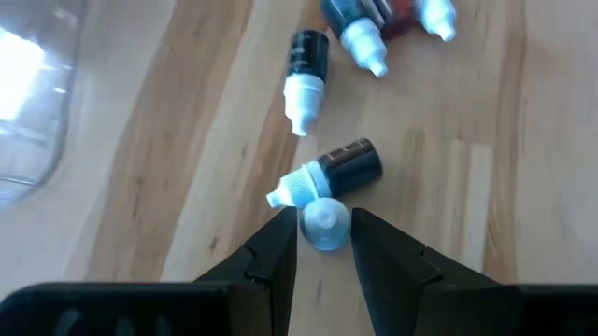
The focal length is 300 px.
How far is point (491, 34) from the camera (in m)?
0.155
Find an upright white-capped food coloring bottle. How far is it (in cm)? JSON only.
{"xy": [325, 224], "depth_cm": 10.9}
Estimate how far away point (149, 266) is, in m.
0.136
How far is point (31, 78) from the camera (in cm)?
16.6
